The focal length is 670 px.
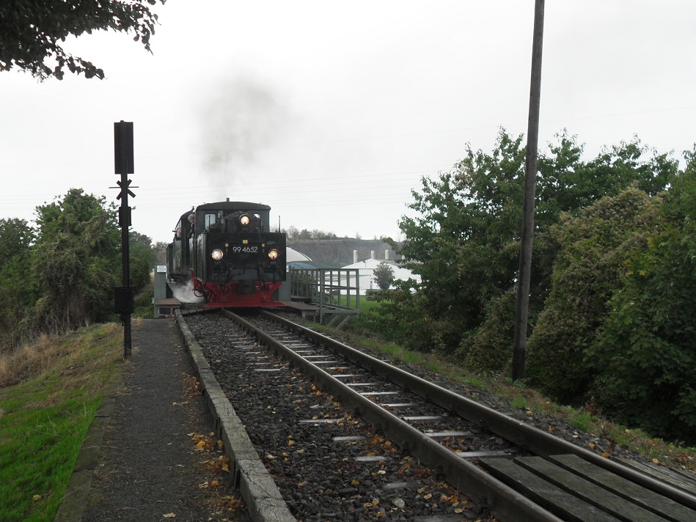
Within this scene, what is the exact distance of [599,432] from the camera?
665cm

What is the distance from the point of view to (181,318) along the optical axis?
17.0 meters

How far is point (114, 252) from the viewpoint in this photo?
1369 inches

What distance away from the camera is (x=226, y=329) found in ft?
49.9

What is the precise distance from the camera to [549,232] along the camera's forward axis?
19749mm

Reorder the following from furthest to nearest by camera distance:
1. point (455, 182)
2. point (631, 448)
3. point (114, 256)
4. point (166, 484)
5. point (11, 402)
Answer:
point (114, 256)
point (455, 182)
point (11, 402)
point (631, 448)
point (166, 484)

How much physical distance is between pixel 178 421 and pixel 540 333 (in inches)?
414

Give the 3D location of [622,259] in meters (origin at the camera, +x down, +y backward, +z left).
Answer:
(-0.02, -14.97, -6.09)

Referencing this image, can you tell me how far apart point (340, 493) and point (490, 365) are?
49.8ft

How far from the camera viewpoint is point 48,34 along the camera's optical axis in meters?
6.42

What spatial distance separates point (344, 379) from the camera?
8977mm

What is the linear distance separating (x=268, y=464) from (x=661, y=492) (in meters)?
2.84

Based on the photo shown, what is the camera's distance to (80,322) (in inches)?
1192

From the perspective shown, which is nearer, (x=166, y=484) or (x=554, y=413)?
(x=166, y=484)

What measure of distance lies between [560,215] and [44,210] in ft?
90.2

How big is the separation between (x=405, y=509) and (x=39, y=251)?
30.5m

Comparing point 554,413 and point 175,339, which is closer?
point 554,413

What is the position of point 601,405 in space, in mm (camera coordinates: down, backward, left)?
(2930, -13506, -5110)

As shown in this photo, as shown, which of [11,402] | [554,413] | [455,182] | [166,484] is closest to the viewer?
[166,484]

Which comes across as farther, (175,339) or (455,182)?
(455,182)

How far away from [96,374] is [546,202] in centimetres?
1608

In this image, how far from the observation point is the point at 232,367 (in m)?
9.80

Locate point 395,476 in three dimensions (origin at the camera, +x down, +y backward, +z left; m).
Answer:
(1.67, -5.11, -0.37)
